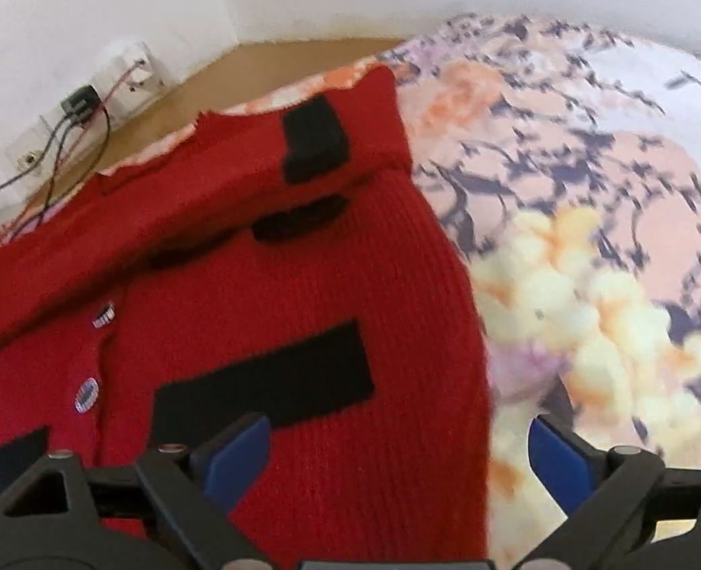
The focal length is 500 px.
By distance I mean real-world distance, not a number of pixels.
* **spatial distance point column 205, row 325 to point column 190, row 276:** 0.05m
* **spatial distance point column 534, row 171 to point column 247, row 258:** 0.19m
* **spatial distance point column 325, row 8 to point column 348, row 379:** 0.56m
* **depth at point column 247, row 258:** 0.31m
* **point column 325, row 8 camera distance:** 0.60m
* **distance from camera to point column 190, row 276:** 0.32m
